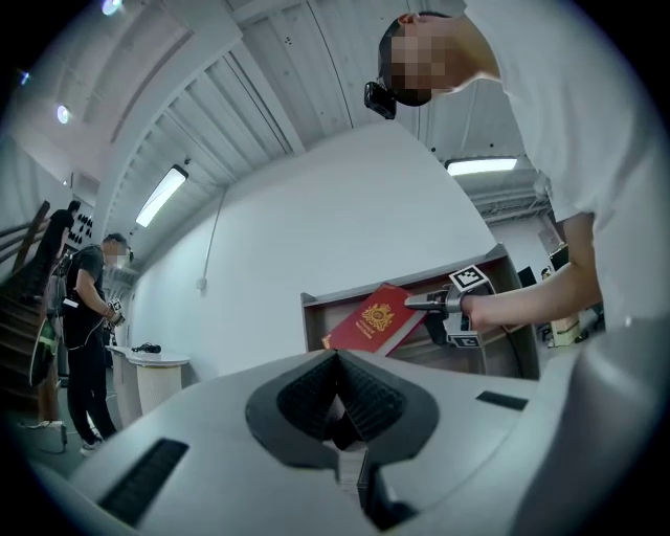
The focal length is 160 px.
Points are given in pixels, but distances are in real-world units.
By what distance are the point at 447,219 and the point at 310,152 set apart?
1.343 metres

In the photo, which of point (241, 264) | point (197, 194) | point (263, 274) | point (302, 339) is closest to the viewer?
point (302, 339)

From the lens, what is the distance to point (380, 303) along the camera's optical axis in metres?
0.402

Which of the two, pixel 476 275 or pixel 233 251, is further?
pixel 233 251

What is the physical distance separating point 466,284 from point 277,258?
3.097 feet

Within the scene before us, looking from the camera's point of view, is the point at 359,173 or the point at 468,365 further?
the point at 359,173

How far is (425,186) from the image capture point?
0.816 m

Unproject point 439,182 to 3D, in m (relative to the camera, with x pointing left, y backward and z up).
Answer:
(-0.639, -0.799, 0.528)

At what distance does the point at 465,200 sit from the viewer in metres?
0.711

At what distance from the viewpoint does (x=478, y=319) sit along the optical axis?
0.226m

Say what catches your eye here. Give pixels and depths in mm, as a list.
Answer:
- book [375,319]: 379 mm

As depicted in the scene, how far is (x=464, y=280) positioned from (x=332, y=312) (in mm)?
563

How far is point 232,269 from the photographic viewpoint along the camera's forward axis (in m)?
1.075

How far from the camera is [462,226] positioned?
0.675 meters

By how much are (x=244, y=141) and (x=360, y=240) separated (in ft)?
5.463

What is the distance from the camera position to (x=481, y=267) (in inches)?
20.59

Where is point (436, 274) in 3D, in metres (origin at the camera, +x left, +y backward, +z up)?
(-0.374, -0.528, -0.024)

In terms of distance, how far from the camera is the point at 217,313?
0.987m
